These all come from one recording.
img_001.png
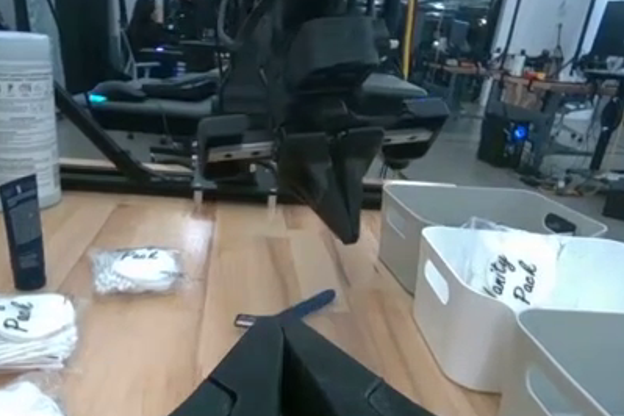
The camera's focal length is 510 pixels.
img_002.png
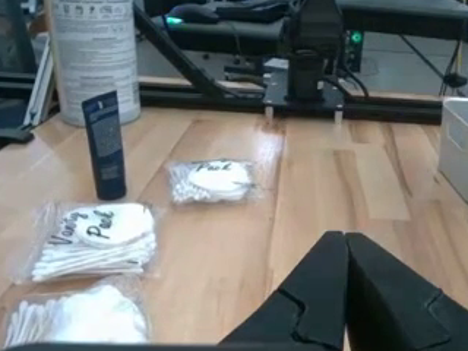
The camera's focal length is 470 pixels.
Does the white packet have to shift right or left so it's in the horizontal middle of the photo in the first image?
Right.
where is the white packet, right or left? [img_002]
Left.
